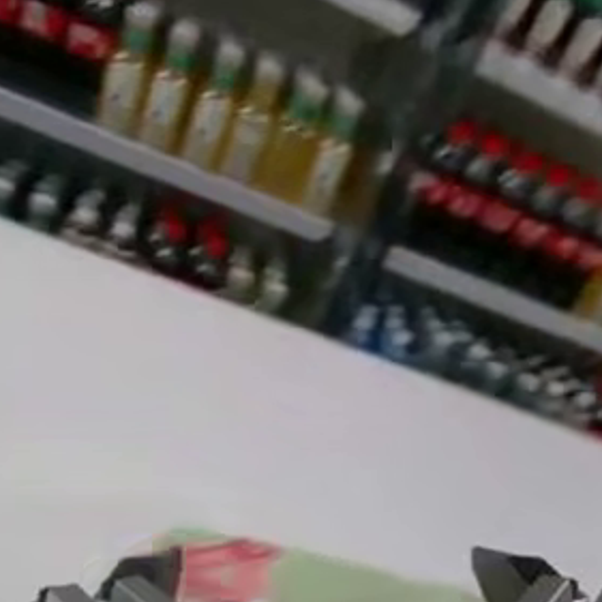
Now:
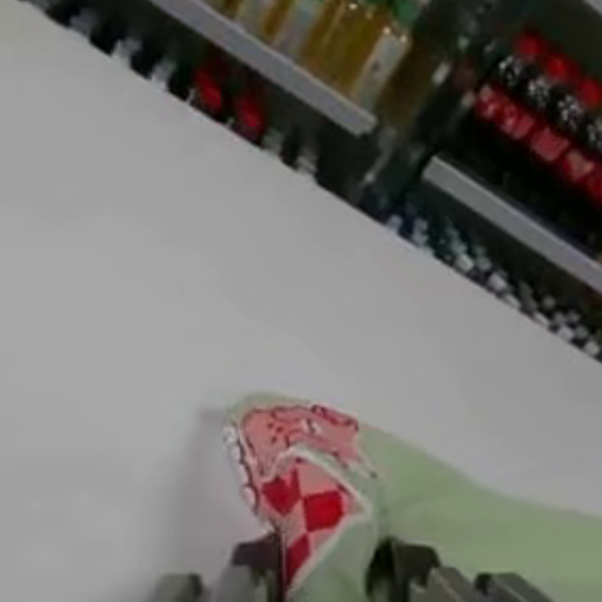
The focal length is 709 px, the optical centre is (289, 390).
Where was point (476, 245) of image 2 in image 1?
[452, 319]
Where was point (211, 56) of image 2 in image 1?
[171, 193]
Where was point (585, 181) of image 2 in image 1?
[542, 242]
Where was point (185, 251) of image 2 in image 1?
[135, 416]
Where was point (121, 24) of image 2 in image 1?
[87, 176]
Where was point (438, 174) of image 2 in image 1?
[399, 261]
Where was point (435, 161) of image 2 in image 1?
[394, 250]
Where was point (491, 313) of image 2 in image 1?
[451, 404]
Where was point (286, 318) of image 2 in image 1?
[237, 459]
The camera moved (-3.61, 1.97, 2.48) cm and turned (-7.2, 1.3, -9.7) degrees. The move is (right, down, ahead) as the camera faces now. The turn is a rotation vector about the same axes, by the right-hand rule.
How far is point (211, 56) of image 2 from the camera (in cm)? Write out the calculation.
In image 1: (171, 193)
Lens distortion: small
Corrected for the turn = (171, 193) rotated by (7.2, -1.3, 9.7) degrees = (193, 73)
Disparity in x = 193 - 211 = -18 px
Pixels from centre = 193 - 289 = -96 px
Depth = (focal length * move right - pixels from centre * move ahead) / disparity = (709 * (-3.61) - (-96) * 2.48) / (-18) = (-2559.49 - (-238.08)) / (-18) = -2321.41 / (-18) = 129.0 cm
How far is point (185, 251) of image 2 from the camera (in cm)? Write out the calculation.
In image 1: (135, 416)
Lens distortion: small
Corrected for the turn = (135, 416) rotated by (7.2, -1.3, 9.7) degrees = (123, 299)
Disparity in x = 123 - 185 = -62 px
Pixels from centre = 123 - 289 = -166 px
Depth = (focal length * move right - pixels from centre * move ahead) / disparity = (709 * (-3.61) - (-166) * 2.48) / (-62) = (-2559.49 - (-411.68)) / (-62) = -2147.81 / (-62) = 34.6 cm
